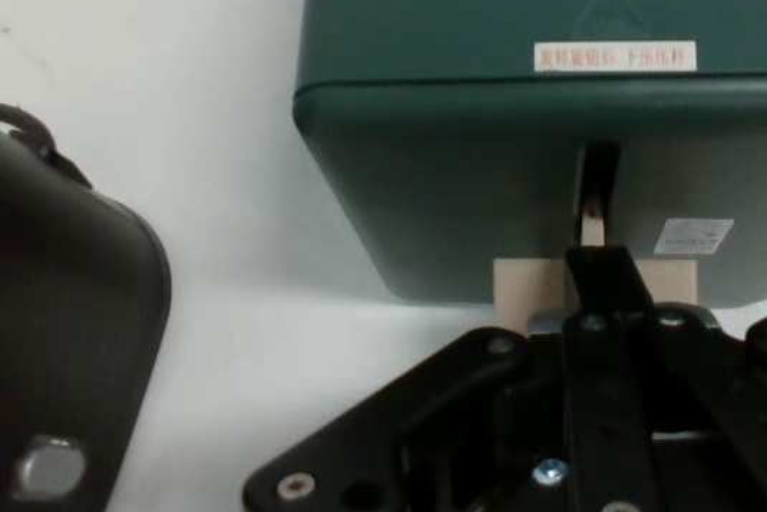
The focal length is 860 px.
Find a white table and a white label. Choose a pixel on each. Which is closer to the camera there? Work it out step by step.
White table: at (156, 22), depth: about 36.8 cm
White label: at (615, 56), depth: about 16.4 cm
Depths: 16.4 < 36.8
Answer: white label
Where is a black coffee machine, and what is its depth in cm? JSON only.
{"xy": [65, 321], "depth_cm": 25.7}
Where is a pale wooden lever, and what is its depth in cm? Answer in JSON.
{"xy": [592, 227], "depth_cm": 20.5}
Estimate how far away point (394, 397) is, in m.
0.129
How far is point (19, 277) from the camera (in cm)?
23.6
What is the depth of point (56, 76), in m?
0.362
